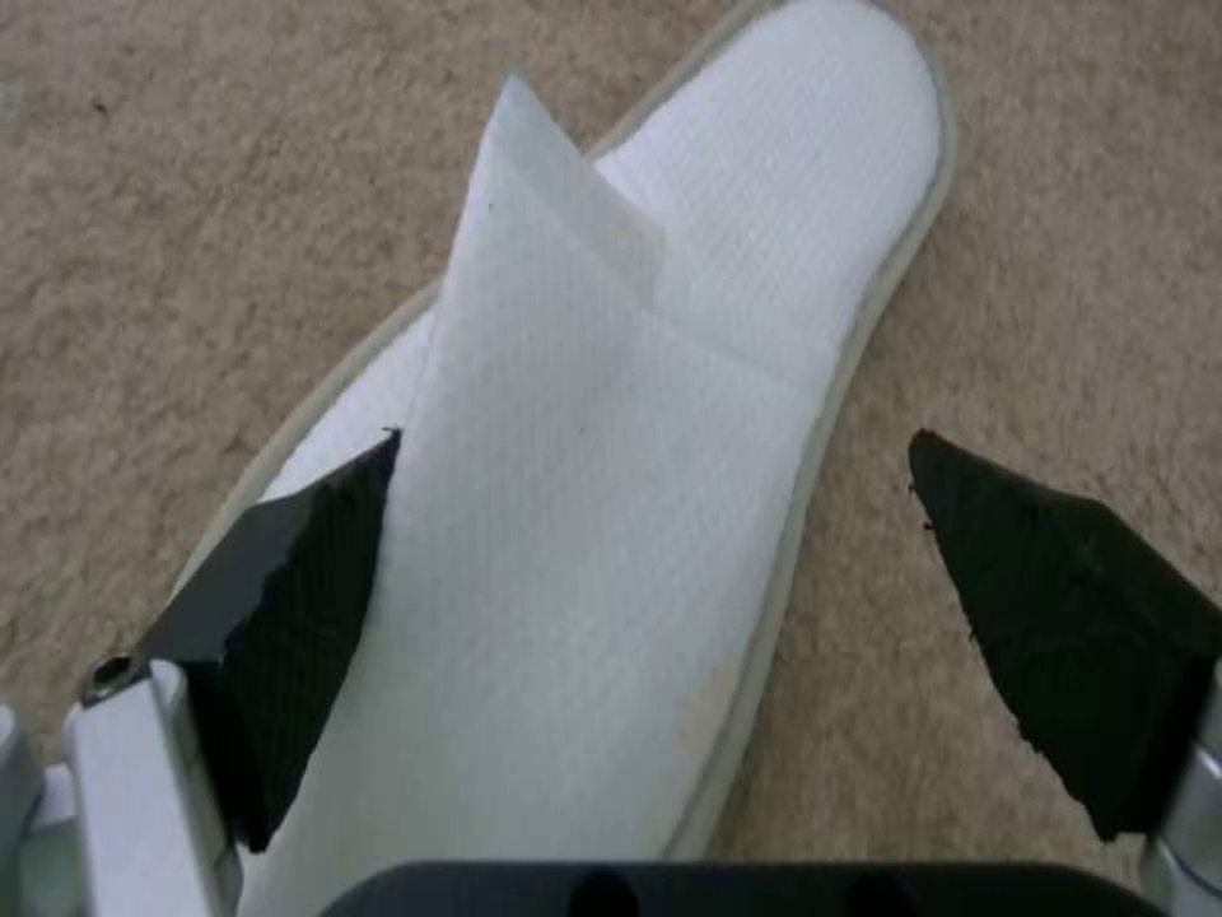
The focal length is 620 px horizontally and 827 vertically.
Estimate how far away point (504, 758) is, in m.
0.113
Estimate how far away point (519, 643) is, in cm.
11.8
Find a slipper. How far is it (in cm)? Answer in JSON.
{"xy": [611, 510], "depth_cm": 13.2}
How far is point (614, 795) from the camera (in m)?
0.119
